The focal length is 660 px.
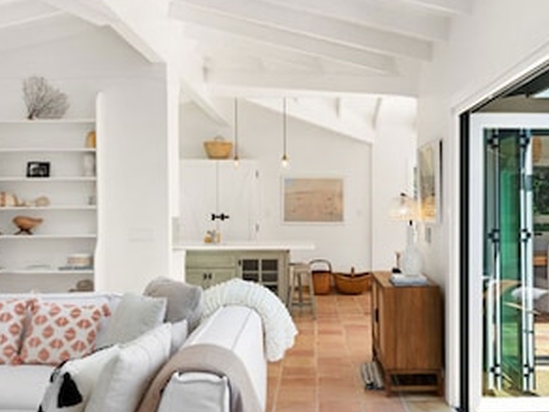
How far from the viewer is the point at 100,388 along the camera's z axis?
7.18 feet

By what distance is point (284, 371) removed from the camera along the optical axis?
207 inches

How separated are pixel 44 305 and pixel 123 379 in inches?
73.9

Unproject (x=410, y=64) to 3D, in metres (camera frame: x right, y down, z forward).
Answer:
(1.15, -1.18, 5.54)

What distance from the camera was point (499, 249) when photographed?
4205 millimetres

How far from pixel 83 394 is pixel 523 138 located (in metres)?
3.11

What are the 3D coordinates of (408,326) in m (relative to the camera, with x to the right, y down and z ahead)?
(0.93, 0.83, 4.53)

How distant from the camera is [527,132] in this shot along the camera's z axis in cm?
413

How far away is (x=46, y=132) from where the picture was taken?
19.8ft

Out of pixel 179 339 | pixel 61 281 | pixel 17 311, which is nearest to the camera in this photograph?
pixel 179 339

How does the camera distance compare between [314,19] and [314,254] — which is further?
[314,254]

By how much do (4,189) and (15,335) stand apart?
2.64m

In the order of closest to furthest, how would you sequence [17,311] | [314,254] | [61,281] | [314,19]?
[17,311]
[314,19]
[61,281]
[314,254]

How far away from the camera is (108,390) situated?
85.1 inches

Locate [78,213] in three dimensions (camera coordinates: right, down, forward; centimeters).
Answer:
(-175, 7, 603)

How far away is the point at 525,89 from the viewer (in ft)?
13.0

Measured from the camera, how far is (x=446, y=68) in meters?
4.32

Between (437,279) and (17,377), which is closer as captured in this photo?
(17,377)

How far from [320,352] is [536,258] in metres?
2.38

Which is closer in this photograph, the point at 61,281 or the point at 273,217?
the point at 61,281

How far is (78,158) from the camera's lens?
6.03 m

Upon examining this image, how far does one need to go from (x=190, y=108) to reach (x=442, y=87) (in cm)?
638

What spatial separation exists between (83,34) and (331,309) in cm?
446
